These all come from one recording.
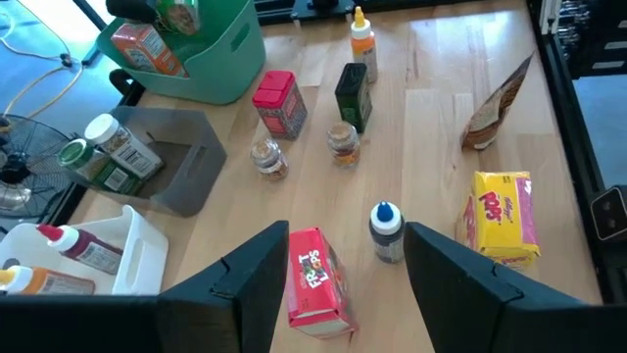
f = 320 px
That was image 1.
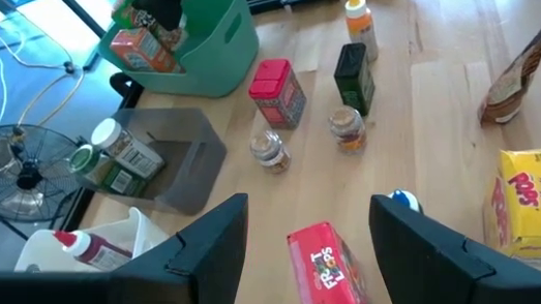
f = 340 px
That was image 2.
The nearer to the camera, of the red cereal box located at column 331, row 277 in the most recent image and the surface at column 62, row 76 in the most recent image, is the red cereal box located at column 331, row 277 in the most recent image.
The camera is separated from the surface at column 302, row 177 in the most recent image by 44.7 cm.
